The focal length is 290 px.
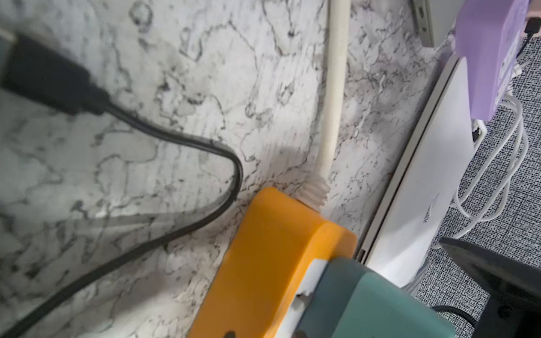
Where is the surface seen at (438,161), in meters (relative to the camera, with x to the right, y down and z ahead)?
(0.160, -0.006, 0.283)

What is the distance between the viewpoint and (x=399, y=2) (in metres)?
0.150

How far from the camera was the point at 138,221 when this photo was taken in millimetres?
80

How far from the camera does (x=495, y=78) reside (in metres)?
0.261

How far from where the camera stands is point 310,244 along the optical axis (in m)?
0.099

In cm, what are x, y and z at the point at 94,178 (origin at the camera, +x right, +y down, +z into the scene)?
(-4.3, 0.2, 6.8)

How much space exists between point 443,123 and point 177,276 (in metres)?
0.242

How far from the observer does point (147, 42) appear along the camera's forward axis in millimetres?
67

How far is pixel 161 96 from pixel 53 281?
0.051m

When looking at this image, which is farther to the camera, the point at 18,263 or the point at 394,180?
the point at 394,180

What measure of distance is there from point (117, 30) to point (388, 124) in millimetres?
175

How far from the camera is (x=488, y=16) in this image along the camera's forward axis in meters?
0.209

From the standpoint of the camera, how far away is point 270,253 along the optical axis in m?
0.104

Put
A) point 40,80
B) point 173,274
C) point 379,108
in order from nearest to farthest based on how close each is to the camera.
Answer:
point 40,80, point 173,274, point 379,108

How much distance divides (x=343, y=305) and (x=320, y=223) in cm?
3.3

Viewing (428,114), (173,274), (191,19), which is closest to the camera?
(191,19)

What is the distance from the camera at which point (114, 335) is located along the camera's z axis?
8.7 centimetres

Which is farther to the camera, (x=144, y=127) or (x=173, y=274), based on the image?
(x=173, y=274)

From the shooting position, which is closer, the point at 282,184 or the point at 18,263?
the point at 18,263

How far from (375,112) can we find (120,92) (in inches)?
5.75

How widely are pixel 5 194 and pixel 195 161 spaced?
46mm

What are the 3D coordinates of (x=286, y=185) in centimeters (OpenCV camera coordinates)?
(0.7, 0.7, 13.2)

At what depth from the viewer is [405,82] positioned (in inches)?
7.53
